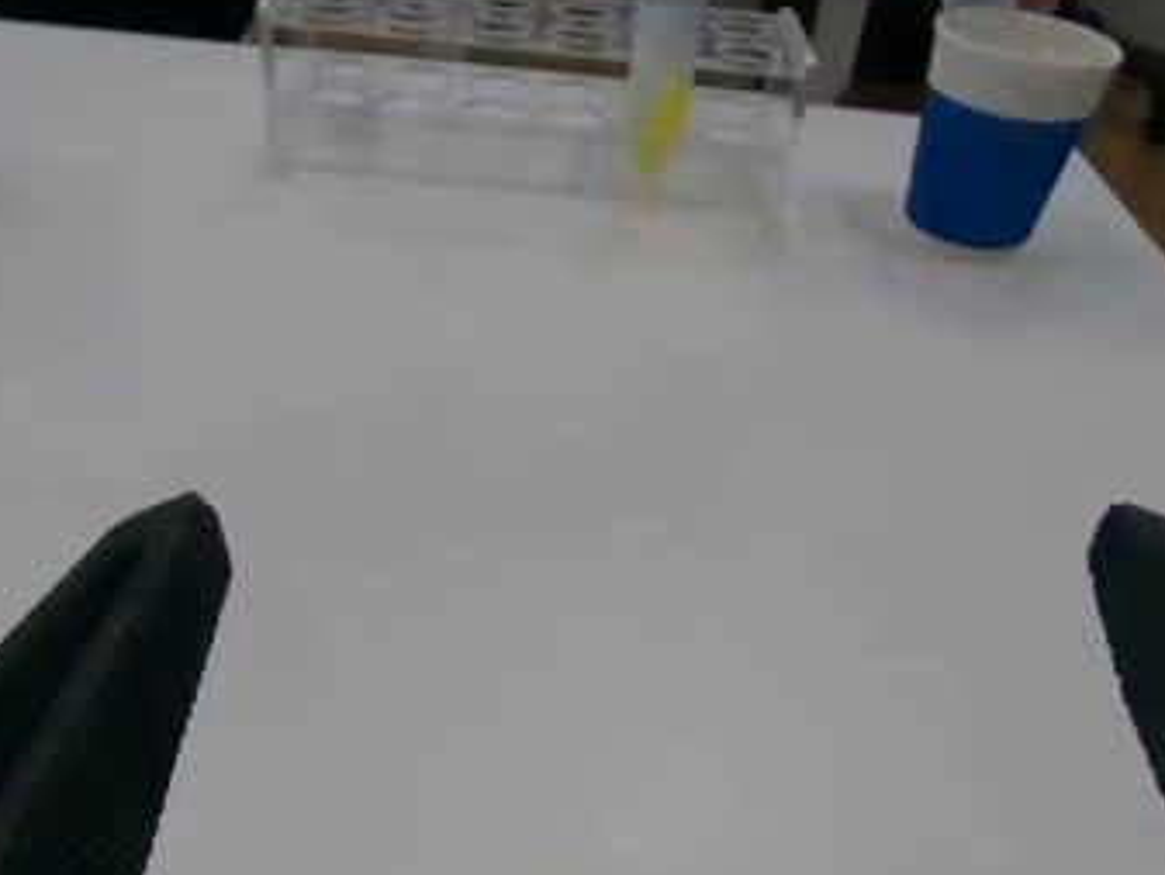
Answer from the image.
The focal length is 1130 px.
Input: the cup seen at <1024, 67>, width
Output: 6.2 cm
Input: Let me know the length of the cup seen at <1024, 67>.
Output: 10.0 cm
